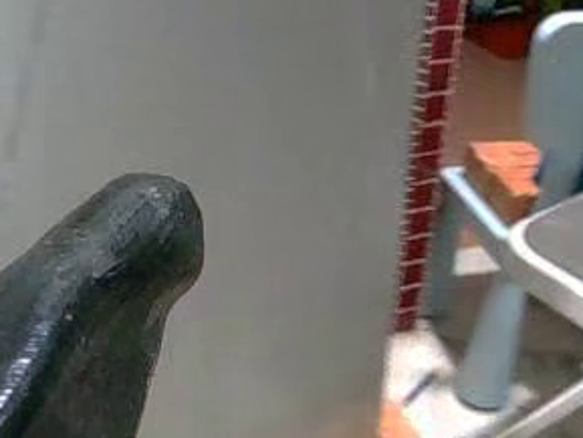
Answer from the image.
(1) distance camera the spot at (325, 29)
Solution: Around 24.4 inches.
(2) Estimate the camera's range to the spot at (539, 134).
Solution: It's 41.3 inches away.
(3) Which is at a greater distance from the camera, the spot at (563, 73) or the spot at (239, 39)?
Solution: The spot at (563, 73) lies farther out.
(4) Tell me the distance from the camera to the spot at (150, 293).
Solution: The depth is 3.4 inches.
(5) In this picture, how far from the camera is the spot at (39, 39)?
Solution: That's 20.0 inches.
